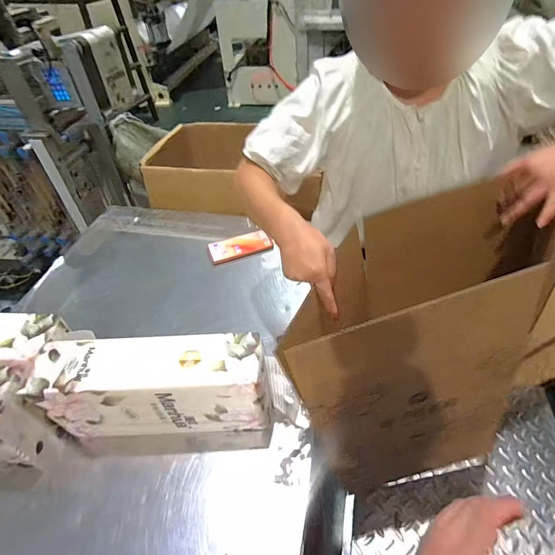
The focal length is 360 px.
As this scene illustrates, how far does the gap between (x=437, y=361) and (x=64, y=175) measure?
1.39 meters

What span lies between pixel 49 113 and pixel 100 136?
0.31 meters

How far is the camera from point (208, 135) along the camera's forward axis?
1.29 metres

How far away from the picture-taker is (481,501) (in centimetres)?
30.3

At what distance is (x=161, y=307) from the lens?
2.643ft

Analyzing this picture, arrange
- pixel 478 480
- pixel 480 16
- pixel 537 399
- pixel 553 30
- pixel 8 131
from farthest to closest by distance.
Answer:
pixel 8 131 → pixel 537 399 → pixel 478 480 → pixel 553 30 → pixel 480 16

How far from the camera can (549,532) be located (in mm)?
722

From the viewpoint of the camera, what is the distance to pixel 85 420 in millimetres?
577

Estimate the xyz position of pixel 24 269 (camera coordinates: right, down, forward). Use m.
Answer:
(-1.235, -0.037, 1.798)

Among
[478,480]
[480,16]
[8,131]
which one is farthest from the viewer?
[8,131]

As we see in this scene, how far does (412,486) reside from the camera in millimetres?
807

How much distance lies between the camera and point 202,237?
95.6cm

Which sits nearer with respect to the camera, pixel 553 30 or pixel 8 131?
pixel 553 30

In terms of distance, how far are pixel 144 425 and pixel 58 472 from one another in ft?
0.56

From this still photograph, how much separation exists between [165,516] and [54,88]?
1252 millimetres

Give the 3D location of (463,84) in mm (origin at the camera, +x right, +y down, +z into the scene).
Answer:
(291, -302, 546)

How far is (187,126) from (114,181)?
0.61 meters

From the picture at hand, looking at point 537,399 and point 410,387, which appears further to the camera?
point 537,399

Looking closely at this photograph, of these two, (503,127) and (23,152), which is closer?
(503,127)

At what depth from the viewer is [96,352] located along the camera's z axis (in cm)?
55.0

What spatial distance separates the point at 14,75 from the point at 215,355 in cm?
117.8

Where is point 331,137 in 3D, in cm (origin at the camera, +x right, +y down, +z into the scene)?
(9.5, -24.5, 62.0)

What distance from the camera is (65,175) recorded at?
1.35 m
